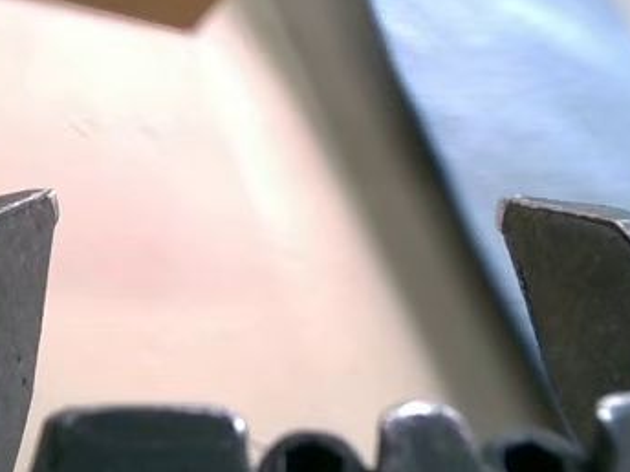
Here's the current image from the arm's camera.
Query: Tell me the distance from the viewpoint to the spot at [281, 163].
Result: About 26.8cm
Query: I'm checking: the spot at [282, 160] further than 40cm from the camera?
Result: No
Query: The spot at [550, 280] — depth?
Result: About 9.7cm
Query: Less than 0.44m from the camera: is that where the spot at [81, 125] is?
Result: Yes
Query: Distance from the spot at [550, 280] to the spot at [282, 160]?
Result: About 18.0cm
